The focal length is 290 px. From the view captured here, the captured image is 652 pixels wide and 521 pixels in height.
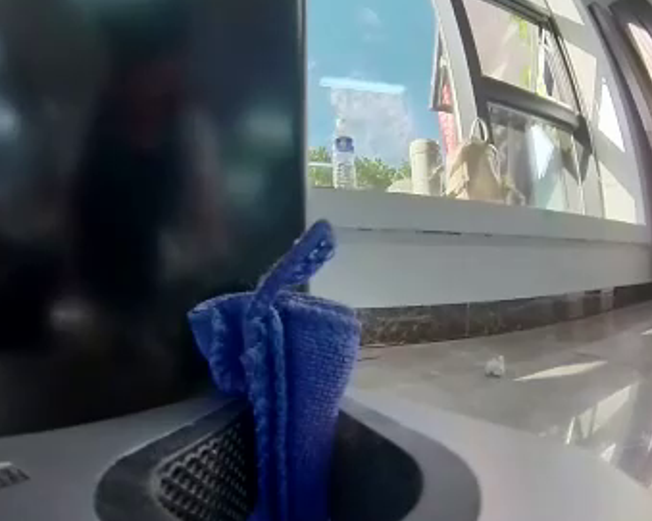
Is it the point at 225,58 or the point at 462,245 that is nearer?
the point at 225,58

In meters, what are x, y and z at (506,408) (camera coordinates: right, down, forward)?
(0.270, 0.220, 0.379)

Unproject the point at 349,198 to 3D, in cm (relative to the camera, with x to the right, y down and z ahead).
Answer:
(5.7, -14.8, 69.2)

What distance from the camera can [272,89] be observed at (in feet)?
0.460

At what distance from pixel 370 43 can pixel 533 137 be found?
43.88 inches

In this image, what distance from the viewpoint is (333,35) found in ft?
3.950

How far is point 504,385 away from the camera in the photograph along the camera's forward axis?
1.538ft

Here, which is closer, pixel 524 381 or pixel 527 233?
pixel 524 381

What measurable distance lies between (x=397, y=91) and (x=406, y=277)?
40.87 inches

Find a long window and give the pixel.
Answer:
(458,112)

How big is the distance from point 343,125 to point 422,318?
2.954ft

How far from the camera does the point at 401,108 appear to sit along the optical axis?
1299 mm

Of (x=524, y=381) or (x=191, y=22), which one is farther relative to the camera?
(x=524, y=381)

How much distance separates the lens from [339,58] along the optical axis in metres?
1.214

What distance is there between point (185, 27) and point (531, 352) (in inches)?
33.94

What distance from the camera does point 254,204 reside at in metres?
0.148

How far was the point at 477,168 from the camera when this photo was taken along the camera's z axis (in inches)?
35.40

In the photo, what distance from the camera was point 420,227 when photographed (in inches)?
29.47
